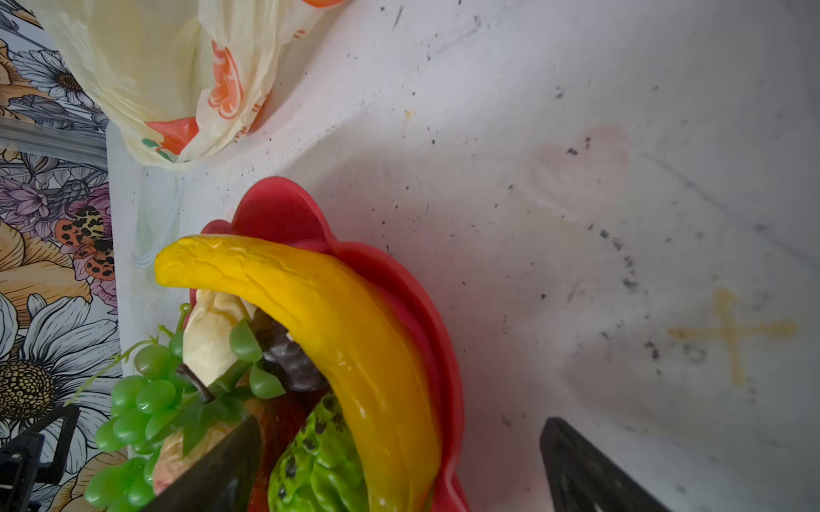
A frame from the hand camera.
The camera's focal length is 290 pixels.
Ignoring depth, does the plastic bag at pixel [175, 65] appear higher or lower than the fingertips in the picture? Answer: Higher
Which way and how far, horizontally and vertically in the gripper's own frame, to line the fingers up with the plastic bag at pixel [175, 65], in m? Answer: Left by 0.234 m, up by 0.133 m
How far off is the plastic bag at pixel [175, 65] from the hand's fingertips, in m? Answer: 0.407 m
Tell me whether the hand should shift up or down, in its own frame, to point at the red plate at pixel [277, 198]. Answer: Up
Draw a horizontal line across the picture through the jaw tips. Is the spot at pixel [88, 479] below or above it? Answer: Below
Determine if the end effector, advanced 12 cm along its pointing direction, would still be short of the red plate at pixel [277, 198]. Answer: No
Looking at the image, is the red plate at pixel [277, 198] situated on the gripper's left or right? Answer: Left
